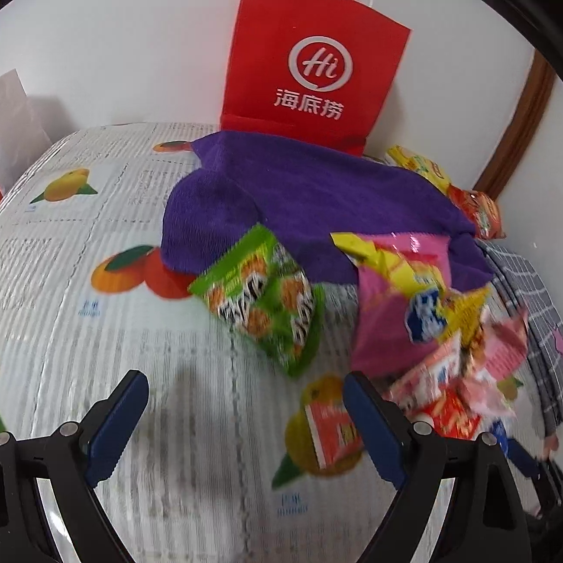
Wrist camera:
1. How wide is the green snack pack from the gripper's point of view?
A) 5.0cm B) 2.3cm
A
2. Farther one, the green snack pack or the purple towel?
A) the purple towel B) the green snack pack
A
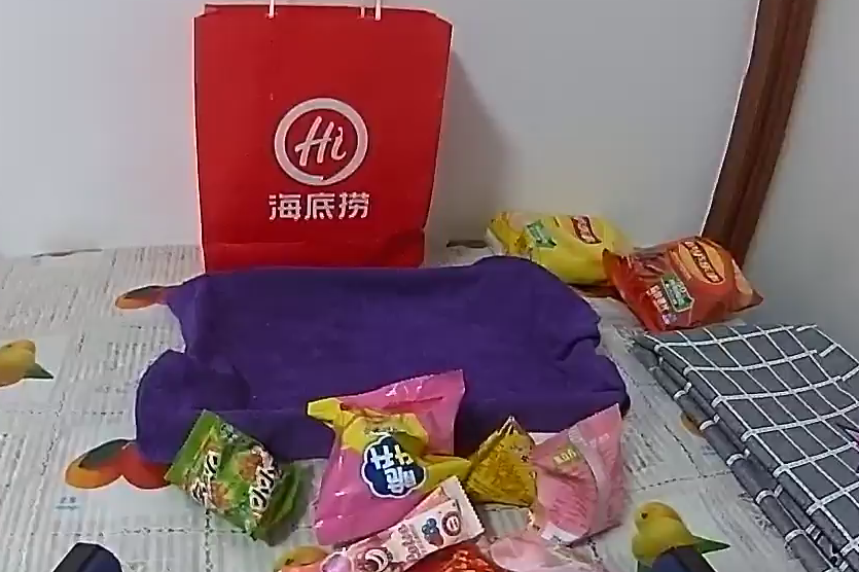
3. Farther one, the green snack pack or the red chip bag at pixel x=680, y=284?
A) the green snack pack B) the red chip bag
B
